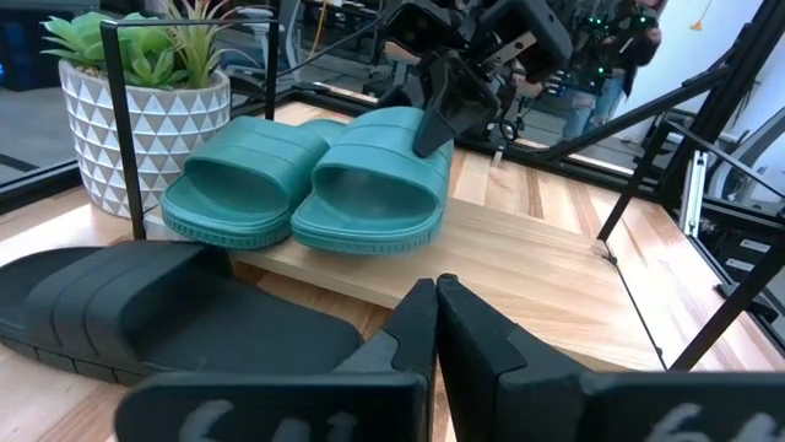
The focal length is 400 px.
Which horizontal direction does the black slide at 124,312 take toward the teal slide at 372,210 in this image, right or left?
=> Right.
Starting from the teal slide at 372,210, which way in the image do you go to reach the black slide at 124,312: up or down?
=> Down.
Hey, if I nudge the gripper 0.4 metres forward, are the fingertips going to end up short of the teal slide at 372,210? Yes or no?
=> No.
